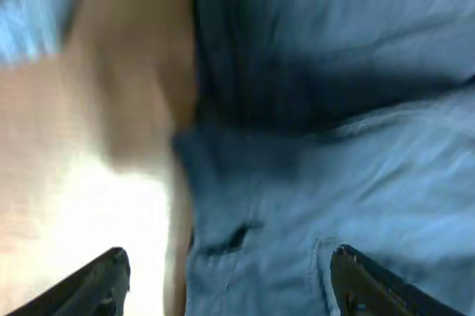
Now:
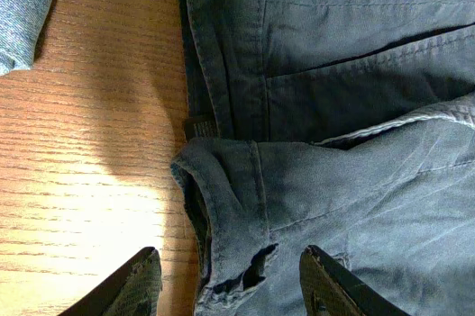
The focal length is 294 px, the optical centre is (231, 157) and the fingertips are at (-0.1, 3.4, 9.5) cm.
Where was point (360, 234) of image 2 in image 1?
[349, 221]
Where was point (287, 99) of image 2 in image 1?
[287, 86]
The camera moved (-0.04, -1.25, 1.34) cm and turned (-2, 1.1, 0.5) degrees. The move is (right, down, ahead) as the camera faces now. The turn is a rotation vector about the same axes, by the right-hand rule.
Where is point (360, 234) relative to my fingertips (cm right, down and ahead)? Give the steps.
Match in image 1: (349, 221)
Lens distortion: small
Corrected for the turn = (349, 221) rotated by (2, -1.1, -0.5) degrees = (342, 209)
Disparity in y = 209 − 234 = -25 px
Pixels from centre = 209 − 157 = 52 px
Depth = (focal length × move down − pixels from centre × move ahead) / disparity = (294 × (-1.25) − 52 × 1.34) / (-25) = (-367.5 − 69.68) / (-25) = -437.18 / (-25) = 17.5 cm
Right of the camera = (x − centre x) × depth / focal length = (360 − 231) × 17.5 / 294 = 7.7 cm
Down from the camera = (y − centre y) × depth / focal length = (234 − 157) × 17.5 / 294 = 4.6 cm
Offset = (right, down, depth) − fingertips = (7.7, 4.6, 17.5) − (-0.1, 3.4, 9.5) = (7.8, 1.2, 8.0) cm
Between the fingers? no
